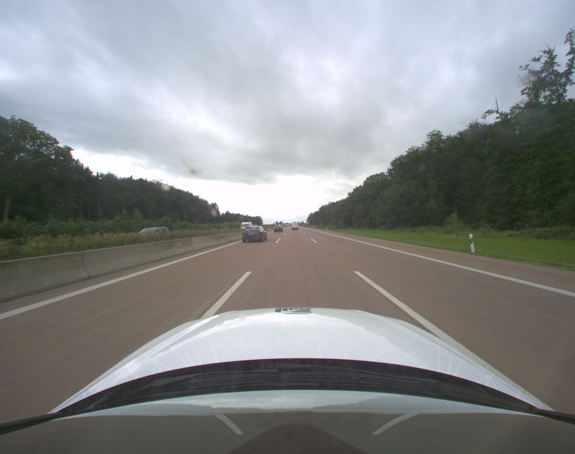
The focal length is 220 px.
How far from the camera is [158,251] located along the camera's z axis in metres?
10.3

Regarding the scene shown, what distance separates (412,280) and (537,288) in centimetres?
255

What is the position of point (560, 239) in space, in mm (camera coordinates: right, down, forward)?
(28396, 1298, 22747)

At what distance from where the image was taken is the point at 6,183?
47.0 metres

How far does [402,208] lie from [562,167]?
30521mm

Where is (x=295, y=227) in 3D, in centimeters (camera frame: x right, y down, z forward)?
(252, -5, 6527)

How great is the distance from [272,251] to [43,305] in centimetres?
916

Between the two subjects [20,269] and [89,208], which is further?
[89,208]

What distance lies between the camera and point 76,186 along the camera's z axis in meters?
71.0

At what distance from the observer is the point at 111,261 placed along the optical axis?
7668 millimetres

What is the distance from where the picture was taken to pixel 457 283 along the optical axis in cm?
561

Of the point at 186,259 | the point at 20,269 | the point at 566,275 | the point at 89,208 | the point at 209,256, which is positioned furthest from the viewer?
the point at 89,208

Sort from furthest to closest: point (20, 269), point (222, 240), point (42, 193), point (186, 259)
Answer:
point (42, 193)
point (222, 240)
point (186, 259)
point (20, 269)

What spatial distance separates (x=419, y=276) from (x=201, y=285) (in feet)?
19.9

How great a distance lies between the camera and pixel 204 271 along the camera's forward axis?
750 cm

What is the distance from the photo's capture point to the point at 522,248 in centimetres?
1616

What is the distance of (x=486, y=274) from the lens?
6510 mm

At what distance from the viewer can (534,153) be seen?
31.8 m

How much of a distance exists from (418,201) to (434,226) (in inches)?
280

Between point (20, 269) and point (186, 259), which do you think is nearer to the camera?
point (20, 269)

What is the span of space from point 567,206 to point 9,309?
46.2m

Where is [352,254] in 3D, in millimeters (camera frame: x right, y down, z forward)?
(3279, 1378, 11126)

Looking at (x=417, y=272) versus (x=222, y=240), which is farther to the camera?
(x=222, y=240)
